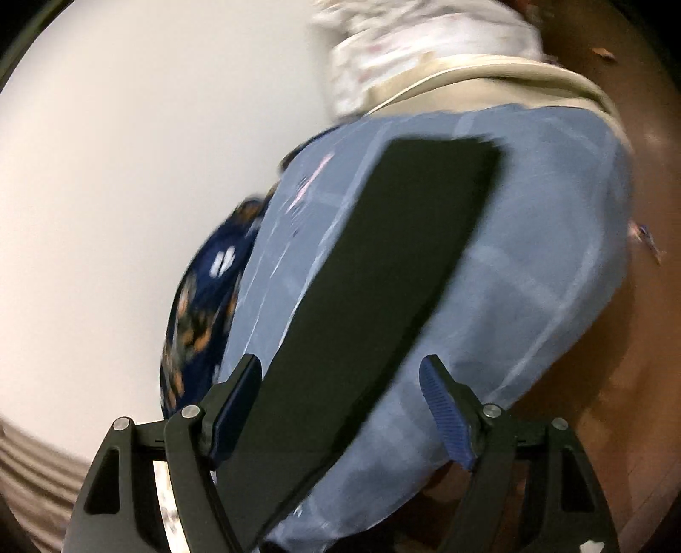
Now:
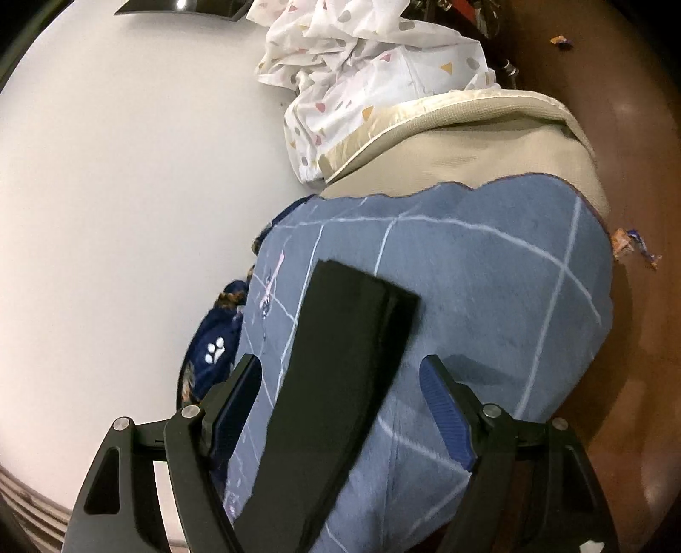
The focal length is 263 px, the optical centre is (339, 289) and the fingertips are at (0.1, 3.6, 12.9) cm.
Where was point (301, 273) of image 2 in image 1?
[355, 165]
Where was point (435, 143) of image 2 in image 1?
[491, 86]
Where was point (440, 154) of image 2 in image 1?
[494, 95]
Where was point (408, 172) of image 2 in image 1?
[466, 100]
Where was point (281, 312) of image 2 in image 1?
[321, 204]
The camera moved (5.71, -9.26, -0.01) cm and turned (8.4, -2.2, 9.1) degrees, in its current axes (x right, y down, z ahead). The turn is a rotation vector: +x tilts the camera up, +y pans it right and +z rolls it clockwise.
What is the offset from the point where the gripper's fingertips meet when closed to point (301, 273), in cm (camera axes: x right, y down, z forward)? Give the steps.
Same point in image 1: (355, 165)
Lens distortion: too large to triangulate
Depth ≈ 31.7 cm
Right of the camera = (x - centre x) · depth / focal length = (301 - 339) · 31.7 / 263 = -4.6 cm
Down from the camera = (y - centre y) · depth / focal length = (273 - 289) · 31.7 / 263 = -1.9 cm
From the fingertips = (right, down, depth) - fingertips = (-4.6, -1.9, 31.7) - (0.1, 3.6, 12.9) = (-4.7, -5.5, 18.8) cm
Between the fingers? no
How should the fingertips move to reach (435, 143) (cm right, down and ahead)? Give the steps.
Same point in image 1: (491, 86)
Lens distortion: too large to triangulate
Depth ≈ 25.8 cm
Right of the camera ≈ 11.2 cm
Down from the camera ≈ -17.0 cm
From the fingertips = (right, down, depth) - fingertips = (11.2, -17.0, 25.8) - (0.1, 3.6, 12.9) = (11.1, -20.6, 12.9) cm
Between the fingers? no
